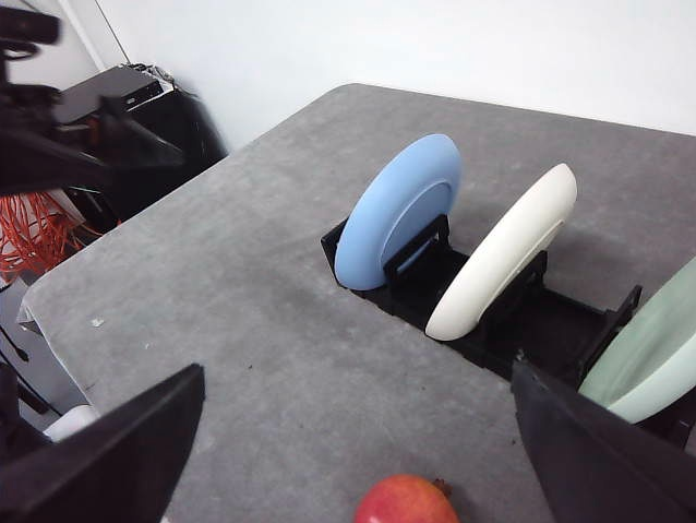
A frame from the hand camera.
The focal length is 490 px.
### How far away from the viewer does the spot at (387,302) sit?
57 cm or so.

